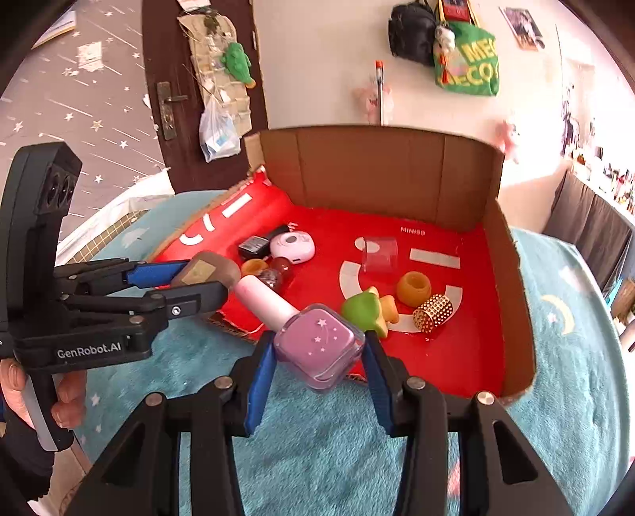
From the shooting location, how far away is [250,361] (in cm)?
9.2

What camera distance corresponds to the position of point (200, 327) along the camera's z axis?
0.231 m

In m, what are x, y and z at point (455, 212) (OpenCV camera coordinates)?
(0.191, -0.088, 0.292)

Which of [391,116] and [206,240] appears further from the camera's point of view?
[391,116]

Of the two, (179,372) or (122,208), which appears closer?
(179,372)

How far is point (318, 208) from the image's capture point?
0.389 meters

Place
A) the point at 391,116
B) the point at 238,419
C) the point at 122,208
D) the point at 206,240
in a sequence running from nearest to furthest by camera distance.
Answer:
the point at 238,419 < the point at 206,240 < the point at 122,208 < the point at 391,116

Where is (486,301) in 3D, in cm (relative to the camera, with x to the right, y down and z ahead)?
(16.5, 2.6, 19.7)

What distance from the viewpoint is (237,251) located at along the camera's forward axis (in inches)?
12.17

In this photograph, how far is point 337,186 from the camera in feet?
1.156

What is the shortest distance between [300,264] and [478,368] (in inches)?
8.50

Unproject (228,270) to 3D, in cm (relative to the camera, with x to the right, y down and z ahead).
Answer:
(-6.2, -0.4, 16.1)

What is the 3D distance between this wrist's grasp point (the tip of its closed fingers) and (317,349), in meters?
0.026

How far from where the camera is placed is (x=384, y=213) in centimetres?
34.9

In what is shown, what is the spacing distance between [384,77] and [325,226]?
44.65 inches

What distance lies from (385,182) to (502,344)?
0.256m

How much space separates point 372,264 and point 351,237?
68 mm

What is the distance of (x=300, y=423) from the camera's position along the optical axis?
0.514ft

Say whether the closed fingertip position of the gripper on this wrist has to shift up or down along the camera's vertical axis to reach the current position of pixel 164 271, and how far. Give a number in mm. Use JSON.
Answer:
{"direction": "up", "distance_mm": 40}

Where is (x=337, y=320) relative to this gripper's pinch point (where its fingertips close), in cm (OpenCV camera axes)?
(0.8, -1.5, -1.6)

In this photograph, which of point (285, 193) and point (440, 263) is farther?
point (285, 193)

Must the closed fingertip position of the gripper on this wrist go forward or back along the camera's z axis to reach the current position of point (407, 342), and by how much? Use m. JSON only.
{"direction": "forward", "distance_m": 0.067}

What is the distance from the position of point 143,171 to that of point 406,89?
1231mm

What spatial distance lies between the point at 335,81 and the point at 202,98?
694 millimetres

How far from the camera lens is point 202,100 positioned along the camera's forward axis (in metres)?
0.789

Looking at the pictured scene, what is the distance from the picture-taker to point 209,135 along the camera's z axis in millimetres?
844

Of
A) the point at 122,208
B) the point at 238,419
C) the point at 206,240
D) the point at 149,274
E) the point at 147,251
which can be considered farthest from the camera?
the point at 122,208
